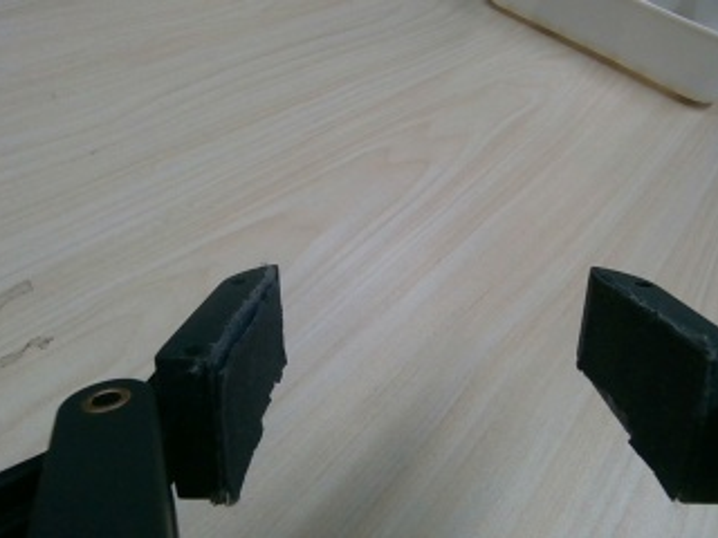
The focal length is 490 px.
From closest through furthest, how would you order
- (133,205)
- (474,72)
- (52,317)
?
(52,317), (133,205), (474,72)

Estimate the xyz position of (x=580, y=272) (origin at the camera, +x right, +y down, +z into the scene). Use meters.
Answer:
(0.107, 0.002, 0.228)

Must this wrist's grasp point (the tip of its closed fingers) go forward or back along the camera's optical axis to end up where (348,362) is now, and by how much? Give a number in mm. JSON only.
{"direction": "forward", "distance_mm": 72}

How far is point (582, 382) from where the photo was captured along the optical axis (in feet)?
0.622

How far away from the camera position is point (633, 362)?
0.083m

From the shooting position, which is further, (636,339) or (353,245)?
(353,245)

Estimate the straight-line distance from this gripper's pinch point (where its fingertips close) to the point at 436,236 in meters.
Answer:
0.123

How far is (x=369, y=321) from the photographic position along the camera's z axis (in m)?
0.197

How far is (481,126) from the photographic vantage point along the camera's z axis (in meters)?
0.295

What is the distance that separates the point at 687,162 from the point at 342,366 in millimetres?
272

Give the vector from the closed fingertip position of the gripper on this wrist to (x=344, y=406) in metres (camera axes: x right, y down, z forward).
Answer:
(-0.022, 0.041, 0.060)

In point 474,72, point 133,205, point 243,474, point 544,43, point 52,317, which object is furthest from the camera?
point 544,43

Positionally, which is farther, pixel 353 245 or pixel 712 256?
pixel 712 256

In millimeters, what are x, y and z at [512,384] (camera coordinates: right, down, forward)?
(60, 45, 186)

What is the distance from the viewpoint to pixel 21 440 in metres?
0.155

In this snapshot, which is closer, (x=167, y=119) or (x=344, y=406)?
(x=344, y=406)

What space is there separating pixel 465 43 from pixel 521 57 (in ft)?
0.145

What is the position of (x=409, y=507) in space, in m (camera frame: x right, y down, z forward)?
(0.016, 0.076, 0.154)

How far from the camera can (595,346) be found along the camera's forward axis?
9.7 cm

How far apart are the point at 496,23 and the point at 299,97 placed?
0.208 m

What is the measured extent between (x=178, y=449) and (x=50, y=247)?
166mm

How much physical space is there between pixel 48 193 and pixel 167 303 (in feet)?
0.267

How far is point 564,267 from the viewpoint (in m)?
0.228

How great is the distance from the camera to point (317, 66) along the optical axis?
31.4 centimetres

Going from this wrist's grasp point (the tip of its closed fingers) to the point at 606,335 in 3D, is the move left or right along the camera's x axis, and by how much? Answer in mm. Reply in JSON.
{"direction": "right", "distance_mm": 31}

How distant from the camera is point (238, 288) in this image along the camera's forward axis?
92mm
